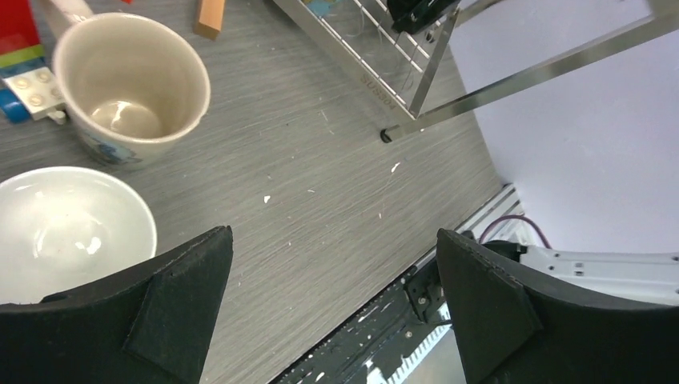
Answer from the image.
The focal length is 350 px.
1. Does hugging the left side of the frame give more or less clearance from the beige mug seen at (128, 80) than hugging the right side?
Less.
2. Nudging the beige mug seen at (128, 80) sideways with fingers on its left side in the camera's view: away from the gripper or toward the gripper?
Toward the gripper.
